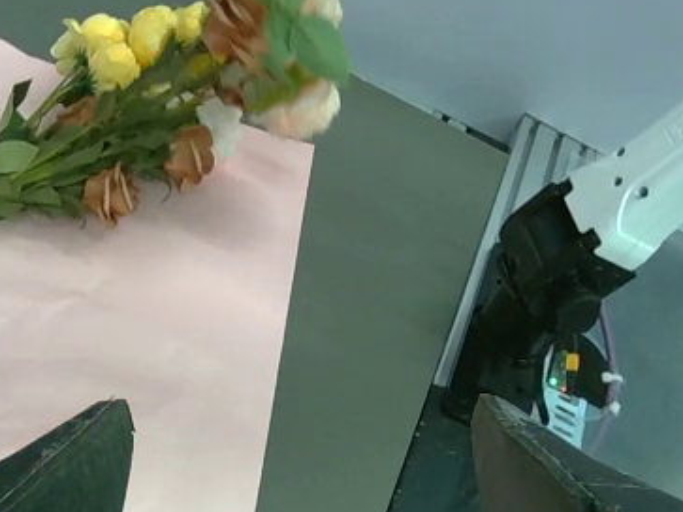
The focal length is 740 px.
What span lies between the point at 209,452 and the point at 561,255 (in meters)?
0.27

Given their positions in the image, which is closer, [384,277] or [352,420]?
[352,420]

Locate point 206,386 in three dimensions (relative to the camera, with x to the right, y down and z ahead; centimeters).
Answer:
(-9.7, 9.3, 51.3)

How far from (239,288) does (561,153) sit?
0.43 metres

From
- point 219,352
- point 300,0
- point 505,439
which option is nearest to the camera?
point 505,439

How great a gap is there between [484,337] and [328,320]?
129mm

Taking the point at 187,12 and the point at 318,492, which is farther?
the point at 187,12

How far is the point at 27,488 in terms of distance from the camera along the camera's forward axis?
9.2 cm

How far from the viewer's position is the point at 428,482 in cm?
52.3

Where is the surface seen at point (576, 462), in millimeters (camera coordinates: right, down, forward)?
(34, 30, 107)

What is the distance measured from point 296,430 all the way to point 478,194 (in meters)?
0.34

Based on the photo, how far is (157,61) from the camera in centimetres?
57.5

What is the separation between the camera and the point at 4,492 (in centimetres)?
9.1

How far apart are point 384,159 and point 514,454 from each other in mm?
625

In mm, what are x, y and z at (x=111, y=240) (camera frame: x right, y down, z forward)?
(-178, -12, 564)

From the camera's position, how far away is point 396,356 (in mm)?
586

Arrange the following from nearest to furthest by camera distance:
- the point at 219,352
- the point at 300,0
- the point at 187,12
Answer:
1. the point at 300,0
2. the point at 219,352
3. the point at 187,12

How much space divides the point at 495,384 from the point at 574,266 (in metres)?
0.14

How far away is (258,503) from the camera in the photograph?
1.553ft

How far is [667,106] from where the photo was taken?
79.7 centimetres

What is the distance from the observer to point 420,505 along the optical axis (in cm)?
51.0

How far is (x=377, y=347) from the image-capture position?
58.6cm

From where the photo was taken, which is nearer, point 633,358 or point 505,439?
point 505,439
